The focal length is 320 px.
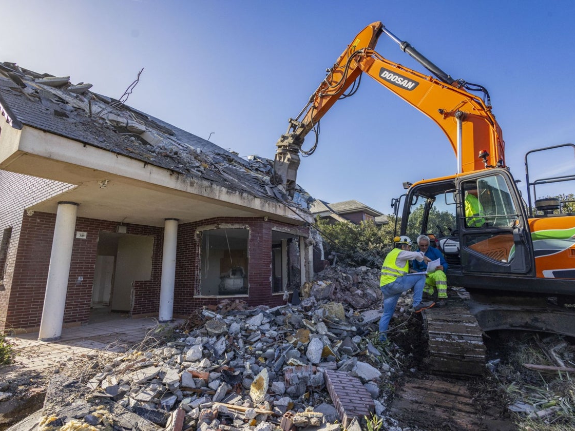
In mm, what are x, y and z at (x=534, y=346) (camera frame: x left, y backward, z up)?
(-3616, -4665, -1925)

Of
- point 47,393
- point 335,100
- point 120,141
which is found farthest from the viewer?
point 335,100

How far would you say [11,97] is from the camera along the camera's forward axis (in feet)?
17.2

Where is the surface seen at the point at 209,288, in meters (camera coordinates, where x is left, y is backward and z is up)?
(3.20, -12.88, -2.99)

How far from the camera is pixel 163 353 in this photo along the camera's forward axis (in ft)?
15.0

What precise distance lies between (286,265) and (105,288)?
9617mm

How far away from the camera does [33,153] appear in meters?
4.33

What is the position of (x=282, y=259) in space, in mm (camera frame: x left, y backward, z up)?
(191, -11007, -1547)

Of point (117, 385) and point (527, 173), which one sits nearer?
point (117, 385)

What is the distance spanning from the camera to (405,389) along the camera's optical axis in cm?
407

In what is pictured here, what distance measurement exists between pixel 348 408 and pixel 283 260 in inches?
307

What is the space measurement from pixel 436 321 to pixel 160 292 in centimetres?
681

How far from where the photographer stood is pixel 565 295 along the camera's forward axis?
4.35 metres

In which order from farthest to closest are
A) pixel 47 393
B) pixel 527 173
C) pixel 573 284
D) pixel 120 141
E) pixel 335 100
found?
pixel 335 100 > pixel 120 141 > pixel 527 173 > pixel 573 284 > pixel 47 393

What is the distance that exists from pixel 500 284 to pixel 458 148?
224cm

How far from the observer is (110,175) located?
17.4ft

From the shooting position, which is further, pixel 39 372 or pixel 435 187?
pixel 435 187

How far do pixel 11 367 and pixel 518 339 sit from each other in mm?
7471

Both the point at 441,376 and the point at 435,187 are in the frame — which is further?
the point at 435,187

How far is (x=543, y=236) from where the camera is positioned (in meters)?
4.44

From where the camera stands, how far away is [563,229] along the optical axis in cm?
429

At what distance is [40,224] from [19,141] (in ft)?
14.0

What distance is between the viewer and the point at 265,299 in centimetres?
868
